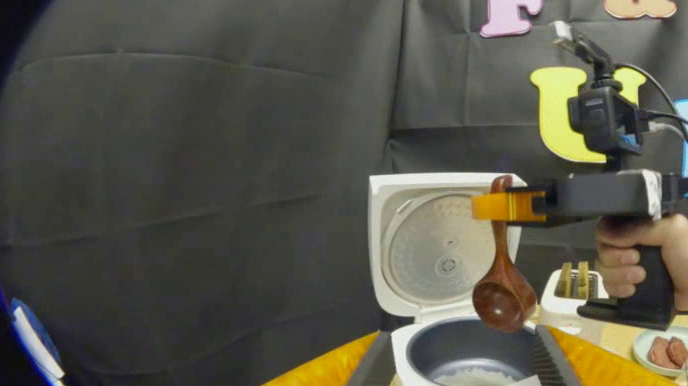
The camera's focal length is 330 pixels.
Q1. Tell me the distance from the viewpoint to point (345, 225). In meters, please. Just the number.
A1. 1.032

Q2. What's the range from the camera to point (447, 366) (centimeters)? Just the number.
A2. 47.0

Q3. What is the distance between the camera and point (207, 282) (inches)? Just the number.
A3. 30.4

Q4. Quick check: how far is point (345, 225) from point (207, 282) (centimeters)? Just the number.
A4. 48.3

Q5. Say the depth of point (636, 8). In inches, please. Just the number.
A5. 20.6

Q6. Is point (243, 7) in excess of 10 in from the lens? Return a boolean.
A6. True

